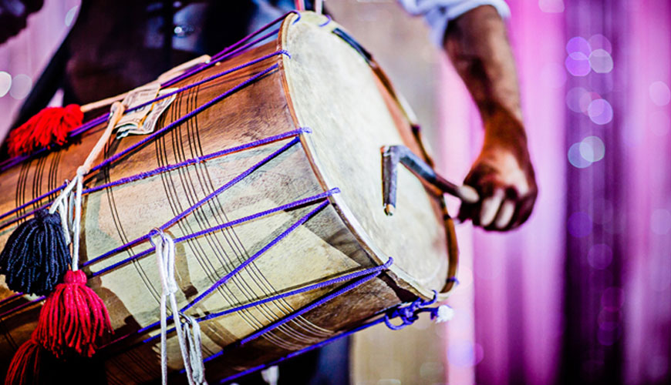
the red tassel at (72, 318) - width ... 7 cm
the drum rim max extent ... 30 cm
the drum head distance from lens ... 70 cm
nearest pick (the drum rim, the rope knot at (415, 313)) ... the drum rim
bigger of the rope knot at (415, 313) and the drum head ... the drum head
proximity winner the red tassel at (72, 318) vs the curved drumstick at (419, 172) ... the red tassel
